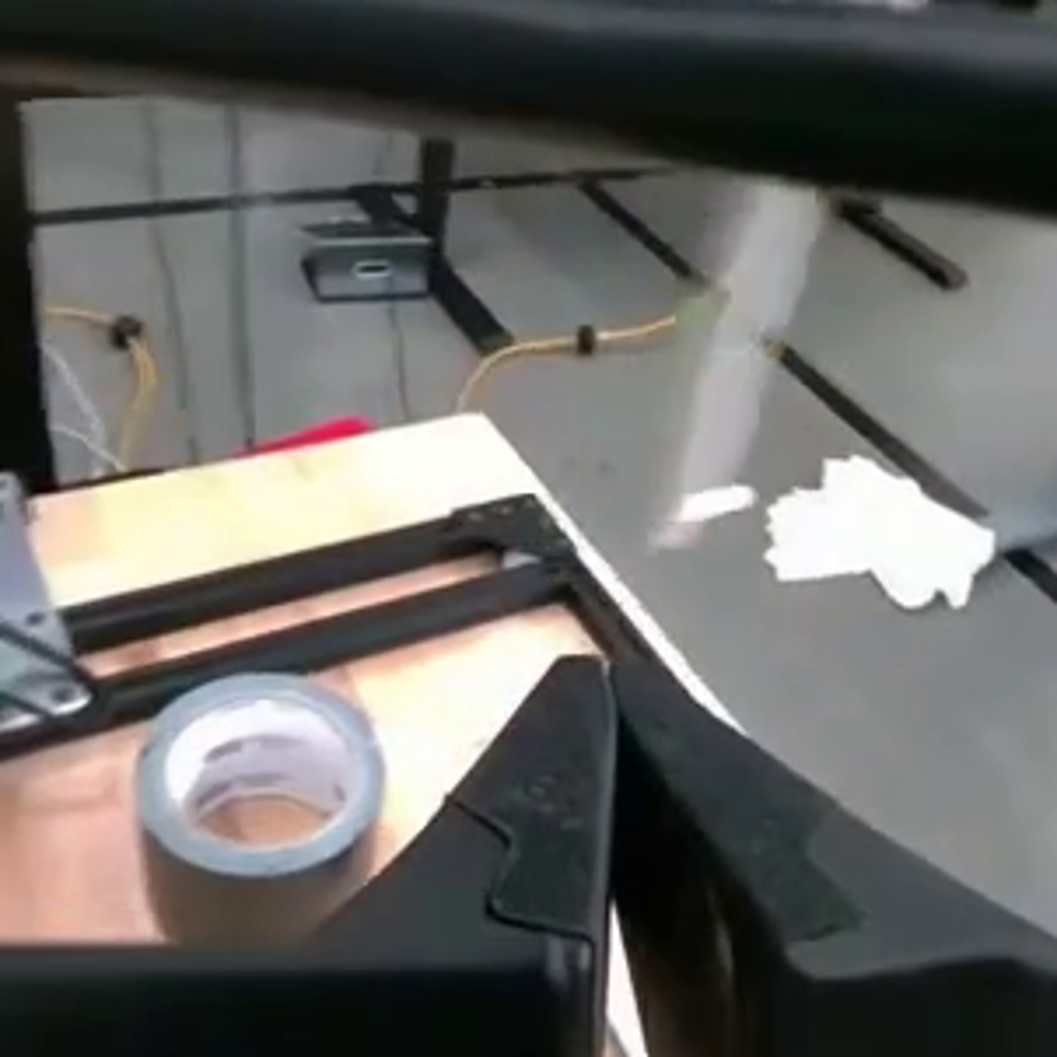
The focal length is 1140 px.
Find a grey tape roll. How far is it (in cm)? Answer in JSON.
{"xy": [257, 736], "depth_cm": 52.1}
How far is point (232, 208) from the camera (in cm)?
268.5
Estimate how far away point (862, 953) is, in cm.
5.5
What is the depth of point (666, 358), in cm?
248.3
